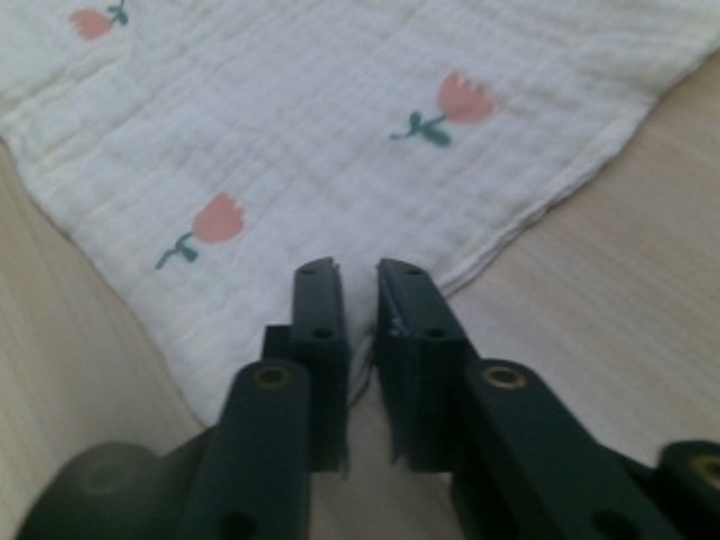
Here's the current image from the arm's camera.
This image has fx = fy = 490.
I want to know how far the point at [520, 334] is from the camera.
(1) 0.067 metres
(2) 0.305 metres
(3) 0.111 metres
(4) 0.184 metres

(3)

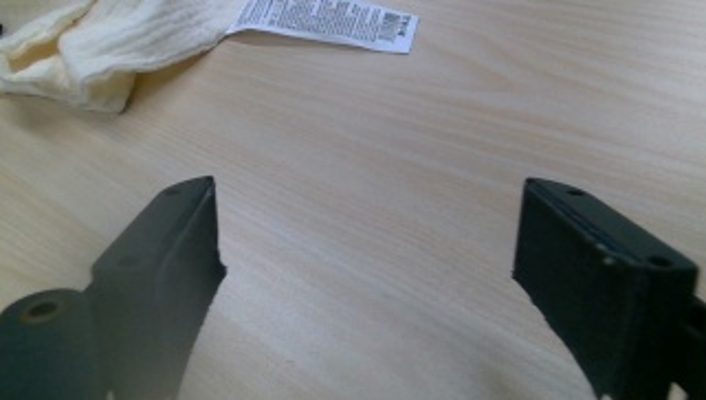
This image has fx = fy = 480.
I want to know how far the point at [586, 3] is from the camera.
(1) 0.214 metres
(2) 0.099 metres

(1)

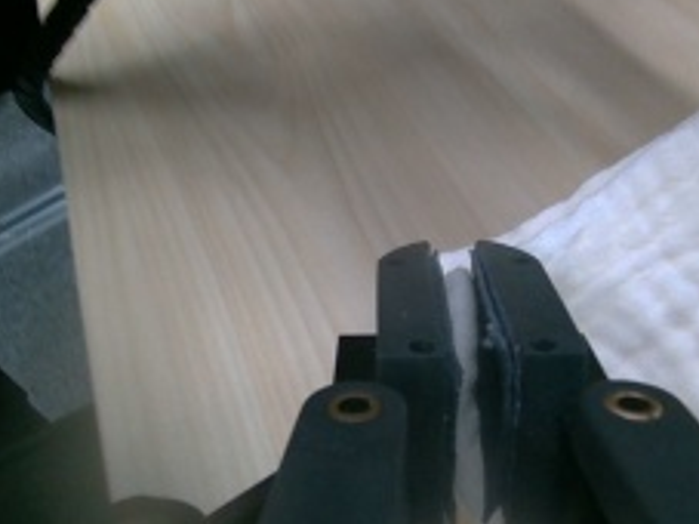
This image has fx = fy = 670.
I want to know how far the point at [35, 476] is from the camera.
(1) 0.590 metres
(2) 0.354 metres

(2)

